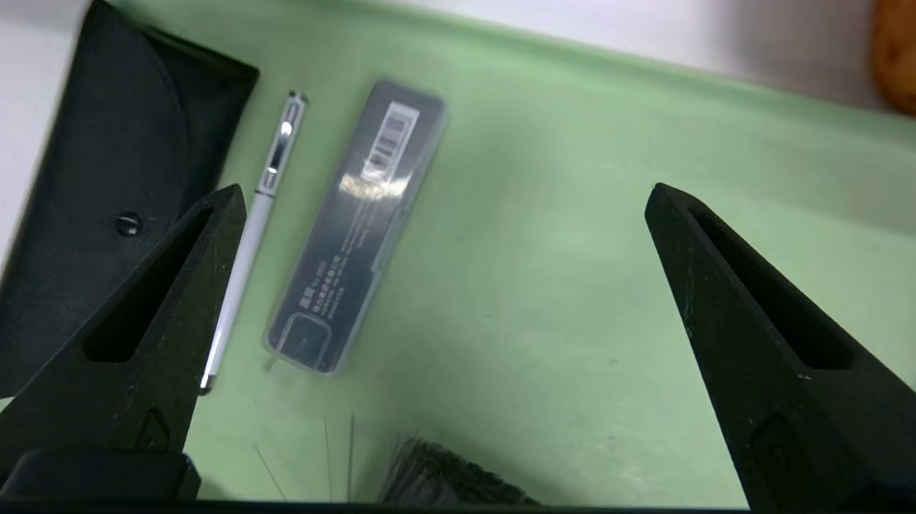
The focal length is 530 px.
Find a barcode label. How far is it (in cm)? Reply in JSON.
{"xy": [399, 120], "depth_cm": 22.5}
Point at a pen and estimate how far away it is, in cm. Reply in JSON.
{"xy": [298, 101], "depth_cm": 24.6}
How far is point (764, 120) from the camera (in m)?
0.221
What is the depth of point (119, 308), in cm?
8.5
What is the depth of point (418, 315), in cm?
23.1
